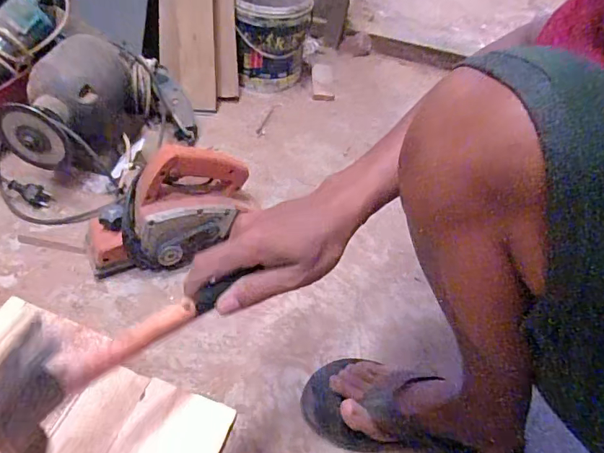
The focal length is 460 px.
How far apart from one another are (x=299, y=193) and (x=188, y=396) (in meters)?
0.53

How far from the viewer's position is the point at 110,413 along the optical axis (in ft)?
1.13

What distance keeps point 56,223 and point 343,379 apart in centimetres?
52.1

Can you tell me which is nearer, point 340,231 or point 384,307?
point 340,231

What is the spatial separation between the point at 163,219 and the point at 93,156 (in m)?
0.22

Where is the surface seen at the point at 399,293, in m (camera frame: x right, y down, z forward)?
(0.155, 0.108, 0.742)

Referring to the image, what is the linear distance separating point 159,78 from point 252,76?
0.23 meters

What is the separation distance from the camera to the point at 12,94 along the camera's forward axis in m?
0.78

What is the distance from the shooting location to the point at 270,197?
2.688 feet

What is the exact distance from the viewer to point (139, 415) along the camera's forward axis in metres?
0.35

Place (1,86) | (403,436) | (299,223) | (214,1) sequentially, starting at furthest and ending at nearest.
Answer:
(214,1) > (1,86) > (403,436) > (299,223)

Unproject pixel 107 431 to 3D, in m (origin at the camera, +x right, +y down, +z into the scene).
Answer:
(-0.146, 0.154, 0.337)

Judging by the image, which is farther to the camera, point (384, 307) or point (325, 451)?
point (384, 307)

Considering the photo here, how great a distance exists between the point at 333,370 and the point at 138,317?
0.941ft

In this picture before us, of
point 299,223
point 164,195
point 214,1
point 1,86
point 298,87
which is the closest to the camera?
point 299,223

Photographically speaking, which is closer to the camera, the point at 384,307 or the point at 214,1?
the point at 384,307

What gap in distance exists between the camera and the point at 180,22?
913 millimetres

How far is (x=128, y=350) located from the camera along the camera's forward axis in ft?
0.94

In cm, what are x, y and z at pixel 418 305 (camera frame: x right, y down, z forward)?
(18.2, 12.3, 72.6)

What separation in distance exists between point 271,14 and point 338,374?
747 mm

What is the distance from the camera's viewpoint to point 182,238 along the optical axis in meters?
0.67

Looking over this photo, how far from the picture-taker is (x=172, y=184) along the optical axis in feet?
2.20

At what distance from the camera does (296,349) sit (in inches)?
25.55
